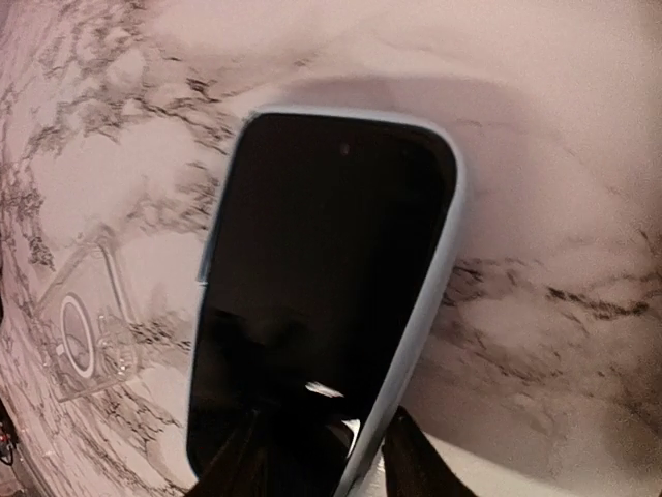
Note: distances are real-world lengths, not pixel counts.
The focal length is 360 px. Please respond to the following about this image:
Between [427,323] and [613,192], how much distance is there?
2.39 inches

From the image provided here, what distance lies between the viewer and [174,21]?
0.452ft

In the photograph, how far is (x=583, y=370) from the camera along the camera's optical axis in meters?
0.07

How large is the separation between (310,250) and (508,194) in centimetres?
5.4

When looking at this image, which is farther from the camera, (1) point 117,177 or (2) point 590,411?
(1) point 117,177

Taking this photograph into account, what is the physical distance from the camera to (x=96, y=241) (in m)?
0.17

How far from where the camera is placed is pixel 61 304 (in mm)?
202

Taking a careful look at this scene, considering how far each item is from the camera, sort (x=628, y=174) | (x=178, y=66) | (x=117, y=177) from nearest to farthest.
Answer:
(x=628, y=174), (x=178, y=66), (x=117, y=177)

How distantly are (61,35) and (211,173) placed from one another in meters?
0.25

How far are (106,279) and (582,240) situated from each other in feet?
0.68

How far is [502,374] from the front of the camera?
0.279 ft

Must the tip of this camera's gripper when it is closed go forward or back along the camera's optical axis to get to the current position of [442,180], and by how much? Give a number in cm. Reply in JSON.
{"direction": "back", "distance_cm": 1.8}

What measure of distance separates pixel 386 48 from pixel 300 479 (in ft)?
0.44

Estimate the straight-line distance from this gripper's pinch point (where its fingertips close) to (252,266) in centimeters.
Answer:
5.1

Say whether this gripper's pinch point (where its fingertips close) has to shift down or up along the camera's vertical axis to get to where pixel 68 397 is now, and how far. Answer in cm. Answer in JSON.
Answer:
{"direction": "down", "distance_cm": 6.8}

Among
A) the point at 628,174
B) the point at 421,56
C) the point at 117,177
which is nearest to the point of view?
the point at 628,174

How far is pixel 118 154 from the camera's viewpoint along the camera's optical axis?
0.516 ft

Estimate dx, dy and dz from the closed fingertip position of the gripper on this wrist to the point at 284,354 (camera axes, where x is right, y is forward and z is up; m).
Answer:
(-0.012, 0.003, 0.021)

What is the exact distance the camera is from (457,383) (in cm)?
9.1

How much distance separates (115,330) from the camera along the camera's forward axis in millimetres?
166

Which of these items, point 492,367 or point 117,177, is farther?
point 117,177

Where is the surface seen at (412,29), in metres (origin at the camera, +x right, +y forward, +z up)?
(0.027, 0.091, 0.064)

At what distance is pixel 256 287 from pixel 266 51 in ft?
0.27

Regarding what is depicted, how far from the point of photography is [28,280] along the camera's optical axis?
0.24 m

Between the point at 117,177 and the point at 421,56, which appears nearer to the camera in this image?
the point at 421,56

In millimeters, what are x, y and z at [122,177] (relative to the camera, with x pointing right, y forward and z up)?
(-99, 156, 34)

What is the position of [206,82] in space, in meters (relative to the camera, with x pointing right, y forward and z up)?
(-0.046, 0.128, 0.065)
